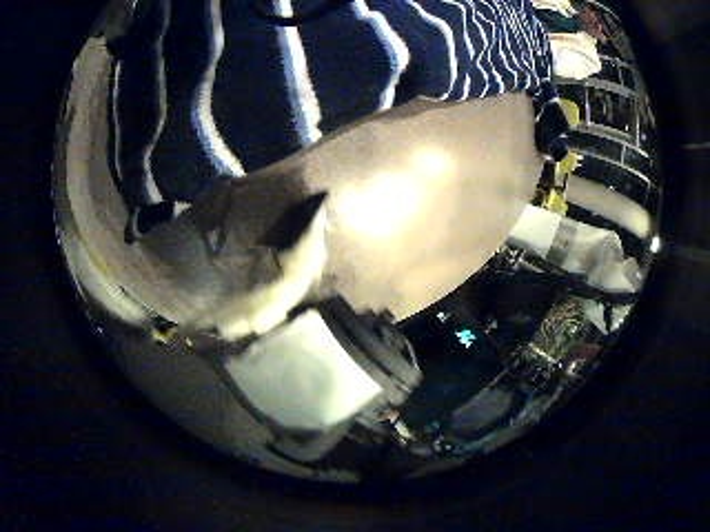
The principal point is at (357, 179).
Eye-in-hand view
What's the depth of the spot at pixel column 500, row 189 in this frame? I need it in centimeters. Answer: ~12.6 centimeters
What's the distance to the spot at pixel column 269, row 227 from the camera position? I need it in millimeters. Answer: ~62 millimeters
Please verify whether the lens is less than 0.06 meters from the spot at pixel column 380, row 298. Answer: nope
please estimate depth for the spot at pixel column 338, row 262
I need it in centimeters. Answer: ~7.8 centimeters
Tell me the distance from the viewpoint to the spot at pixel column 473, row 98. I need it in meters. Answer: ~0.087 meters
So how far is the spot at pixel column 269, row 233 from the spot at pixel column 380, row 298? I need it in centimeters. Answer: ~8.6 centimeters
